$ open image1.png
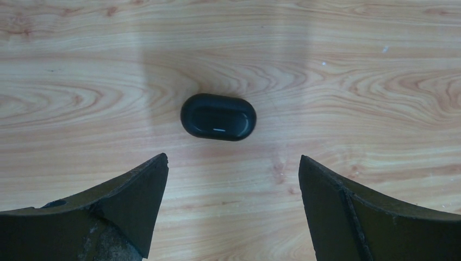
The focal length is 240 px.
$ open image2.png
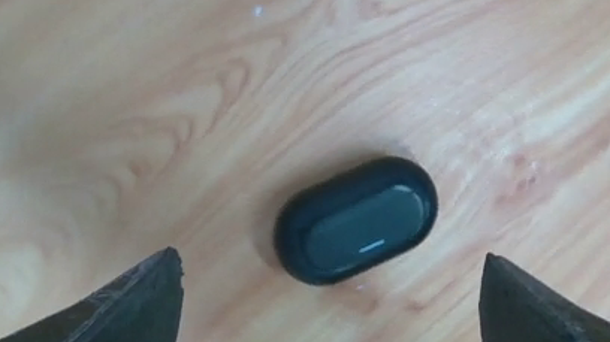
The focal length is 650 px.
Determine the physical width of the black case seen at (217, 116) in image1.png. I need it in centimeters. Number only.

3.7

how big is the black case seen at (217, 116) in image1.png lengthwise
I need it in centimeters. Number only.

6.6

